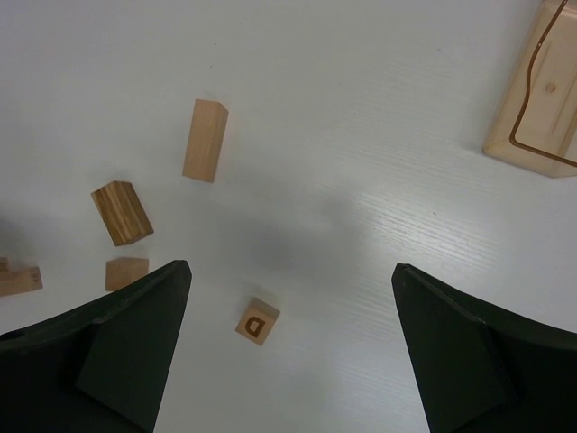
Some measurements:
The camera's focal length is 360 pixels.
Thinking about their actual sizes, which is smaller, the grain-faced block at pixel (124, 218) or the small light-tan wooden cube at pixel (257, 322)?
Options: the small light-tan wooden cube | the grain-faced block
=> the small light-tan wooden cube
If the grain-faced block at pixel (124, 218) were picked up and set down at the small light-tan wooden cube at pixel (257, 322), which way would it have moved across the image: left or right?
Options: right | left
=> right
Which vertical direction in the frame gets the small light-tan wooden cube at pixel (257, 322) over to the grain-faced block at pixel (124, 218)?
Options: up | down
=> up
